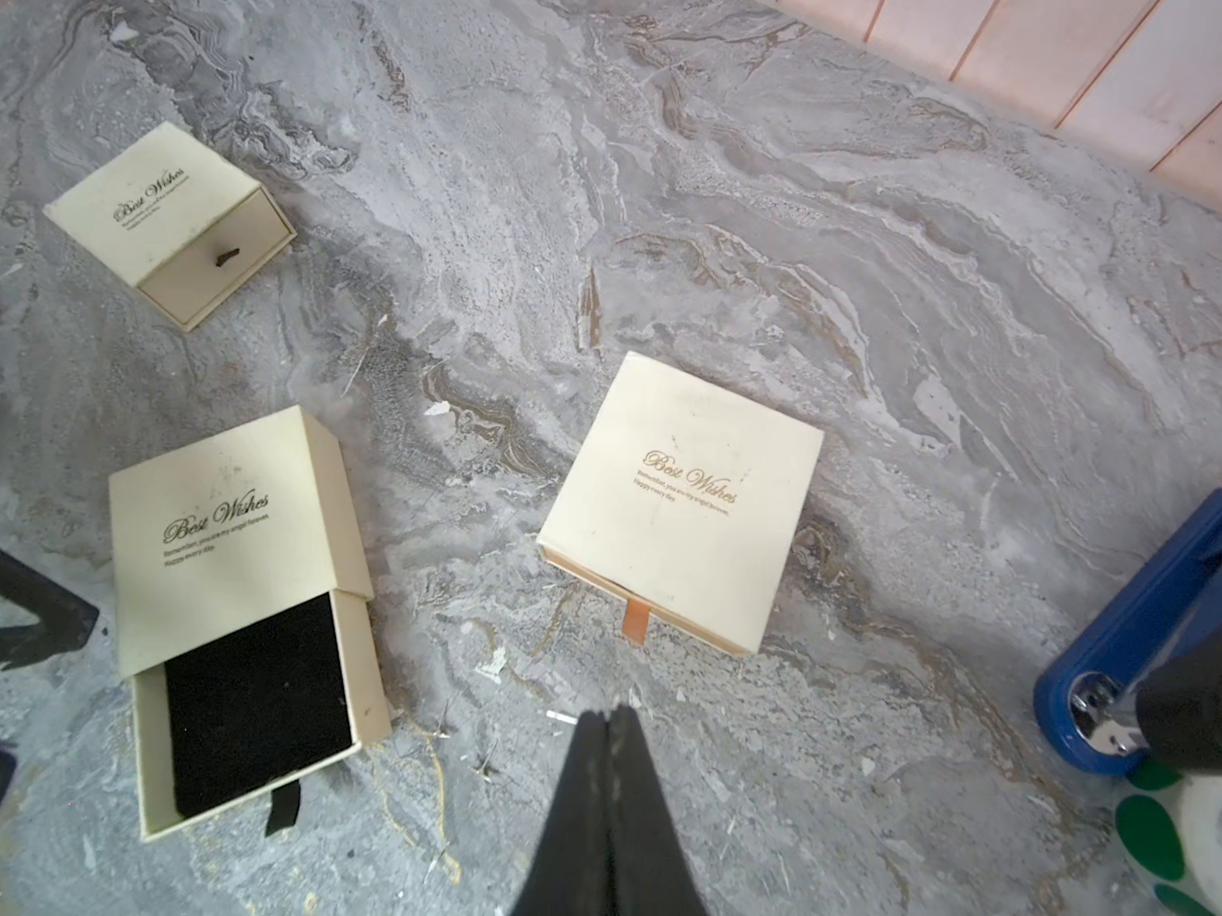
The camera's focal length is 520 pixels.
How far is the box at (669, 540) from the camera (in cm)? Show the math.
Real size: about 10.6 cm
Endpoints: (629, 638), (732, 392)
Size in the image = sqrt((732 - 629)^2 + (638 - 392)^2) = 267 px
Depth = focal length * real size / size in the image = 520 * 10.6 / 267 = 20.6 cm
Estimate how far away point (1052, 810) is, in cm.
20.5
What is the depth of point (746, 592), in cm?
20.0
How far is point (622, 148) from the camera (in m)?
0.338
